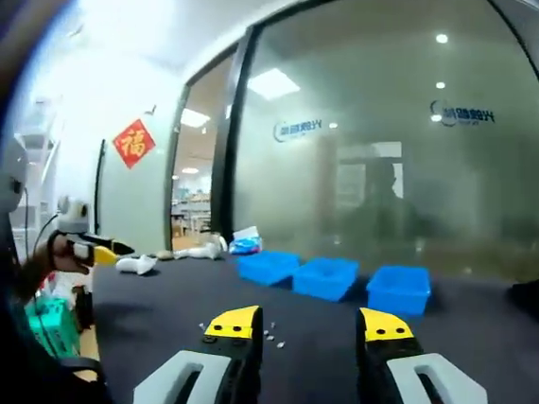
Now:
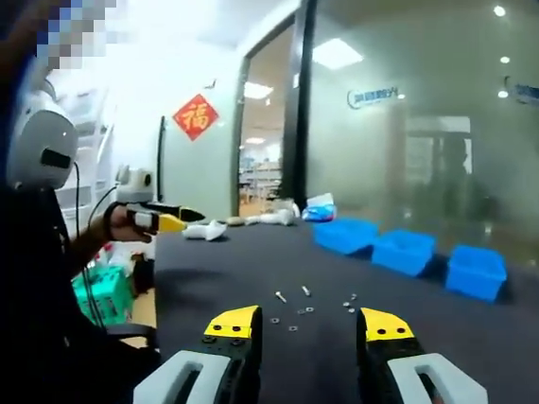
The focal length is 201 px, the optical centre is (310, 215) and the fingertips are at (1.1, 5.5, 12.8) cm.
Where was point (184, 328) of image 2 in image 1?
[127, 362]
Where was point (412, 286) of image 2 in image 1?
[334, 310]
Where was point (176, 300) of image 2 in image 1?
[116, 334]
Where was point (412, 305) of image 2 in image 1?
[333, 328]
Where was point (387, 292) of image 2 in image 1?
[308, 318]
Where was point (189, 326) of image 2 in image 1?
[131, 360]
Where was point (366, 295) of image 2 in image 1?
[286, 323]
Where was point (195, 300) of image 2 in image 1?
[133, 334]
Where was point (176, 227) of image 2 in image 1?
[110, 260]
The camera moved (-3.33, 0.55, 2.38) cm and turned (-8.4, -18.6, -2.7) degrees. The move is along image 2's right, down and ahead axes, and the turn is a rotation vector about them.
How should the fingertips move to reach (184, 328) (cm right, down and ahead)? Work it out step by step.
Match in image 1: (127, 362)
Lens distortion: too large to triangulate
Estimated depth ≈ 18.2 cm
Right of the camera ≈ -15.5 cm
Down from the camera ≈ 13.9 cm
From the fingertips = (right, down, depth) - fingertips = (-15.5, 13.9, 18.2) - (1.1, 5.5, 12.8) = (-16.6, 8.4, 5.4) cm
Would the fingertips close on that exact spot? no
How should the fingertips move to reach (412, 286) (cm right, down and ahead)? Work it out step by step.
Match in image 1: (334, 310)
Lens distortion: too large to triangulate
Estimated depth ≈ 31.3 cm
Right of the camera ≈ 18.3 cm
Down from the camera ≈ 12.7 cm
From the fingertips = (right, down, depth) - fingertips = (18.3, 12.7, 31.3) - (1.1, 5.5, 12.8) = (17.2, 7.2, 18.5) cm
Would the fingertips close on that exact spot? no
